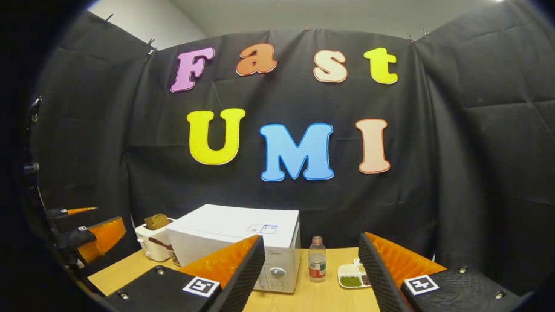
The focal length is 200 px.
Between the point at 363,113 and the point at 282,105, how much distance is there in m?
0.398

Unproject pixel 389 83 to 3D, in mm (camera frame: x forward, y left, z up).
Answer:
(826, -567, 439)

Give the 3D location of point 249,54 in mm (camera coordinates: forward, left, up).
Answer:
(935, 180, 630)

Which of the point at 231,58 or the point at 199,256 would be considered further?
the point at 231,58

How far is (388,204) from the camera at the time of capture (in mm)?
808

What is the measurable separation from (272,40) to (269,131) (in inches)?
24.17

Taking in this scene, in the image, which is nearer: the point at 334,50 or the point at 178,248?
the point at 178,248

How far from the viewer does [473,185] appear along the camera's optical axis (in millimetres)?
454

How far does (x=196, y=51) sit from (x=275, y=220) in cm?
116.6

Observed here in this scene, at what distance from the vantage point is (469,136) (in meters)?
0.481

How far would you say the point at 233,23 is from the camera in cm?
162.1

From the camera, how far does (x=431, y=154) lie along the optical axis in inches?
28.92

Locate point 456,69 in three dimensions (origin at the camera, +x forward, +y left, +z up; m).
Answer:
(0.504, -0.787, 0.463)

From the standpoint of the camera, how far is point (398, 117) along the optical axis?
2.662ft

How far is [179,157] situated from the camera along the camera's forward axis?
95.9cm

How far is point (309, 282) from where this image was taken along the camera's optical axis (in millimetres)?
541

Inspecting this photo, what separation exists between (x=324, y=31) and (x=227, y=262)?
123.4cm

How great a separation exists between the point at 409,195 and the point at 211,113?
112.1 cm

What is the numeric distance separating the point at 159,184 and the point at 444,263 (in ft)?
4.915

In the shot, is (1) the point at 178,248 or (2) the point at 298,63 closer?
(1) the point at 178,248

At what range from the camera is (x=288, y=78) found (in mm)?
910
